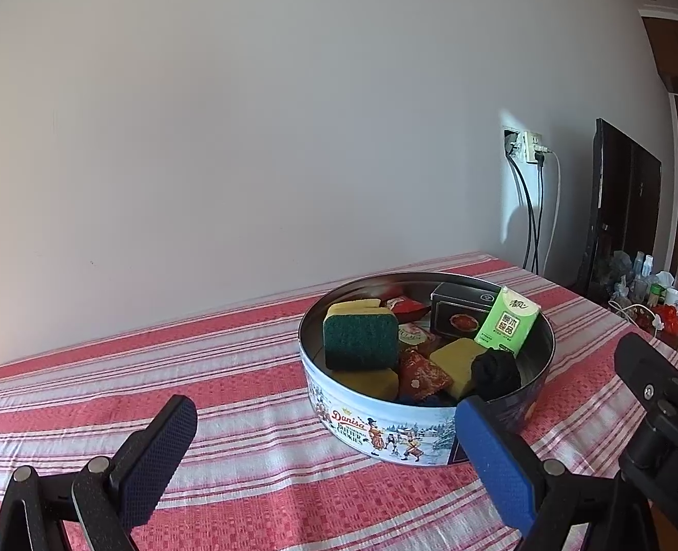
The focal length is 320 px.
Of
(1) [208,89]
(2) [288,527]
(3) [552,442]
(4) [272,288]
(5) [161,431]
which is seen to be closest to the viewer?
(5) [161,431]

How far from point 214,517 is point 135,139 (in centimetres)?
50.0

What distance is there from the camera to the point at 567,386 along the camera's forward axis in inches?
10.17

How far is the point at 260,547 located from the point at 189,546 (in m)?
0.055

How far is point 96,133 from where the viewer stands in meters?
0.351

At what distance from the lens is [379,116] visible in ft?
1.691

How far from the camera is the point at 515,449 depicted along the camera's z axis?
0.068m

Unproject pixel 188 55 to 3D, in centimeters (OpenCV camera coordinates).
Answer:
(-22.5, -35.2, 36.6)

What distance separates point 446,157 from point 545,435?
1.759ft

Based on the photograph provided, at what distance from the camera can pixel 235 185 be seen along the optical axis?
0.472 m

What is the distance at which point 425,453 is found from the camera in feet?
0.654

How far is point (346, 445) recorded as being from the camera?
0.240 m

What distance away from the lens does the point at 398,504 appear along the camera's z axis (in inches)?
7.01

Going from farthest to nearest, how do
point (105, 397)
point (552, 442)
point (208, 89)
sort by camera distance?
point (208, 89), point (105, 397), point (552, 442)

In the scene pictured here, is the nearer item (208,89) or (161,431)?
(161,431)

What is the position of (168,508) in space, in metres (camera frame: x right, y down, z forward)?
(-0.135, 0.182, 0.174)

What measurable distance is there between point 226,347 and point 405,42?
623 millimetres

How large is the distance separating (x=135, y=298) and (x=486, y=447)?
1.814ft

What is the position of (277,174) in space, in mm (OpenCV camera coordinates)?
(-98, -166, 491)

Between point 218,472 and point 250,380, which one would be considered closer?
point 218,472

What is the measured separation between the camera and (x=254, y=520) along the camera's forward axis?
0.171 m

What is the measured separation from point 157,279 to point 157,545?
422mm

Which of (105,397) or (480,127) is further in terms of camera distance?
(480,127)
